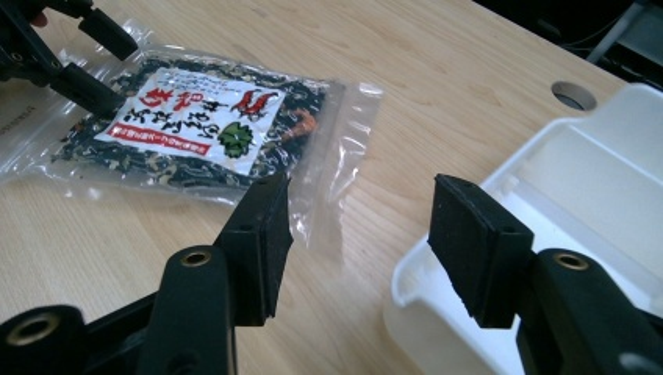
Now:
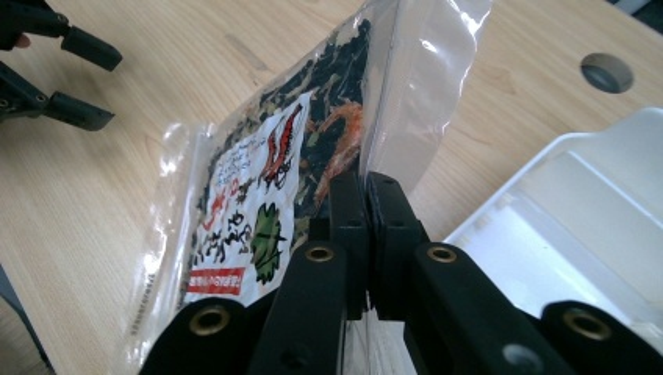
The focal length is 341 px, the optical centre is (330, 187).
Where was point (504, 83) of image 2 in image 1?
[490, 97]
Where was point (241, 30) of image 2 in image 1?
[247, 42]
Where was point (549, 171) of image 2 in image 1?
[548, 152]
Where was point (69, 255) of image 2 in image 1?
[41, 228]
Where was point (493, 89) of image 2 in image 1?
[481, 101]
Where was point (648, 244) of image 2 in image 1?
[651, 213]
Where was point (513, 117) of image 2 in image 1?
[503, 123]
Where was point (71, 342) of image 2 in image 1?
hidden
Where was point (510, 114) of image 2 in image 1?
[499, 121]
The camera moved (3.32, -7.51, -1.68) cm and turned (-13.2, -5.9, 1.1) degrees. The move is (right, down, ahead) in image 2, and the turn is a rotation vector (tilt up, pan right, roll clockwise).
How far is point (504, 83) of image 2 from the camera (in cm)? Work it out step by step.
Same point in image 1: (490, 97)
Lens distortion: small
Corrected for the turn = (490, 97) rotated by (13.2, 5.9, -1.1) degrees = (551, -7)
Parallax in y = -7 - 83 = -90 px
Pixels from centre = -7 - 187 = -194 px
Depth = (focal length * move down - pixels from centre * move ahead) / parallax = (341 * (-7.51) - (-194) * (-1.68)) / (-90) = (-2560.91 - 325.92) / (-90) = -2886.83 / (-90) = 32.1 cm
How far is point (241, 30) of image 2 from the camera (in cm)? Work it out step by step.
Same point in image 1: (247, 42)
Lens distortion: small
Corrected for the turn = (247, 42) rotated by (13.2, 5.9, -1.1) degrees = (271, -57)
Parallax in y = -57 - 30 = -87 px
Pixels from centre = -57 - 187 = -244 px
Depth = (focal length * move down - pixels from centre * move ahead) / parallax = (341 * (-7.51) - (-244) * (-1.68)) / (-87) = (-2560.91 - 409.92) / (-87) = -2970.83 / (-87) = 34.1 cm
